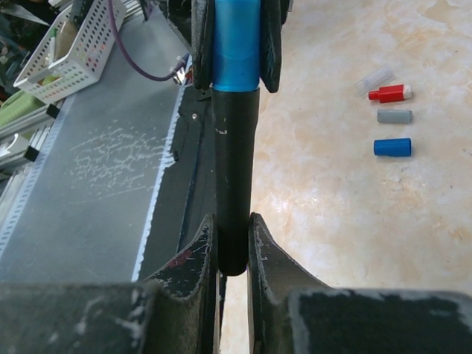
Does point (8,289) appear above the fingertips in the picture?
no
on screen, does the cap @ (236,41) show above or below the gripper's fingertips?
above
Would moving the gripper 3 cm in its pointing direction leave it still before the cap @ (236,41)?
no
